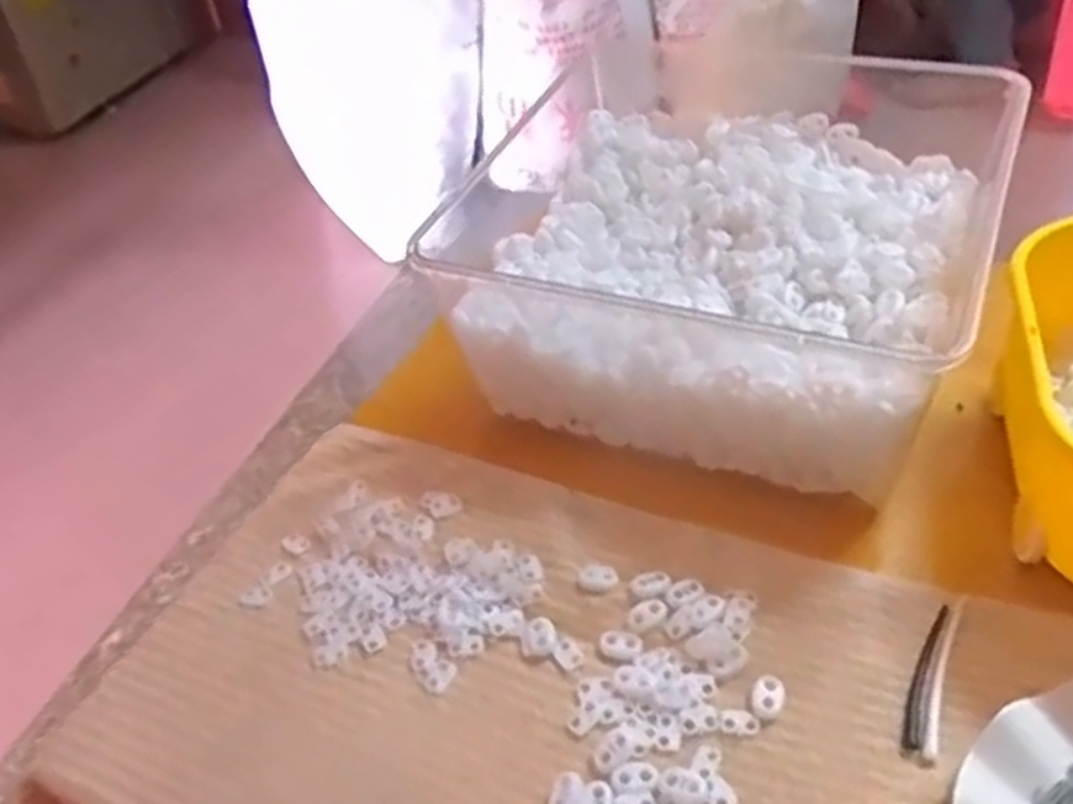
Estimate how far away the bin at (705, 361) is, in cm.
60.9
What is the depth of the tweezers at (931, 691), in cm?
47.1
